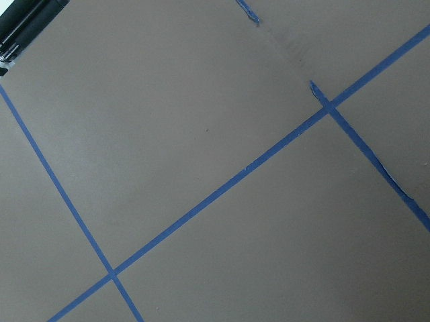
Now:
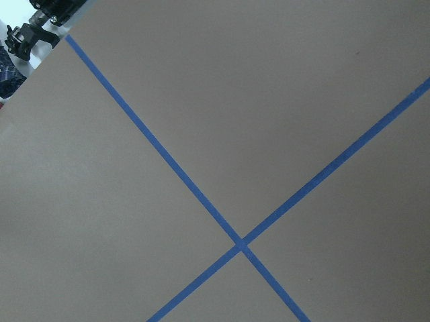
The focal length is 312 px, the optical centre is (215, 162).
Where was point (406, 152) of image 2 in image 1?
[236, 218]
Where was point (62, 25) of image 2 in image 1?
[11, 61]
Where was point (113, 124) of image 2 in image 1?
[29, 163]
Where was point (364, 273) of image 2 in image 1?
[197, 309]
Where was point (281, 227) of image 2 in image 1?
[142, 264]
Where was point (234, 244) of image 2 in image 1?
[107, 273]
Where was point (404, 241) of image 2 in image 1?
[227, 289]
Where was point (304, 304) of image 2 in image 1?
out of view
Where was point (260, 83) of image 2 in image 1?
[135, 145]
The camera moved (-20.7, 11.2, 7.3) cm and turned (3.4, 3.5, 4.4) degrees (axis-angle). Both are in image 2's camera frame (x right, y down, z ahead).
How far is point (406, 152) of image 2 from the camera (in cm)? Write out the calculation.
Same point in image 1: (236, 218)
Lens distortion: small
Without the rotation = (236, 218) rotated by (-3.4, -3.5, -4.4) degrees = (222, 236)
Parallax in x = 222 - 406 = -184 px
Pixels from centre = 222 - 215 = 7 px
Depth = (focal length × move right - pixels from centre × move ahead) / parallax = (312 × (-20.7) - 7 × 7.3) / (-184) = (-6458.4 - 51.1) / (-184) = -6509.5 / (-184) = 35.4 cm
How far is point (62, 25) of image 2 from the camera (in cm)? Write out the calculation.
Same point in image 1: (11, 61)
Lens distortion: small
Without the rotation = (11, 61) rotated by (-3.4, -3.5, -4.4) degrees = (-21, 94)
Parallax in x = -21 - 62 = -83 px
Pixels from centre = -21 - 215 = -236 px
Depth = (focal length × move right - pixels from centre × move ahead) / parallax = (312 × (-20.7) - (-236) × 7.3) / (-83) = (-6458.4 - (-1722.8)) / (-83) = -4735.6 / (-83) = 57.1 cm
